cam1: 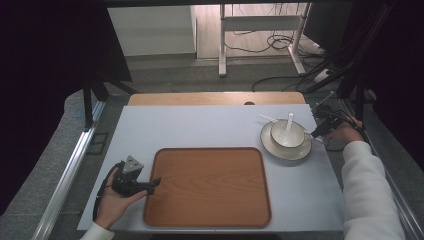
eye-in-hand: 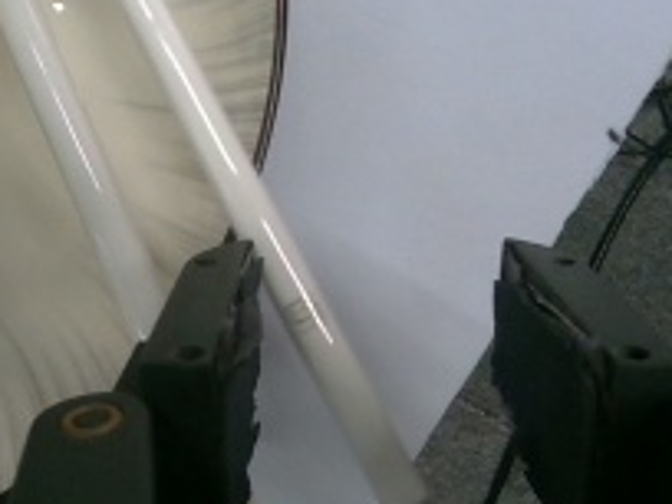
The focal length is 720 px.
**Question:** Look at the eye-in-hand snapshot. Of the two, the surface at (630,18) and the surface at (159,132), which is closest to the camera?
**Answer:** the surface at (159,132)

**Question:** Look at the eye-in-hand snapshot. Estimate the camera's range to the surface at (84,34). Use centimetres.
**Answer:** 13 centimeters

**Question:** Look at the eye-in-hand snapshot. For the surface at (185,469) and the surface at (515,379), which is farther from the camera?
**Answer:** the surface at (515,379)

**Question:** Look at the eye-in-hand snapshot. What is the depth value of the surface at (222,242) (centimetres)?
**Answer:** 11 centimeters

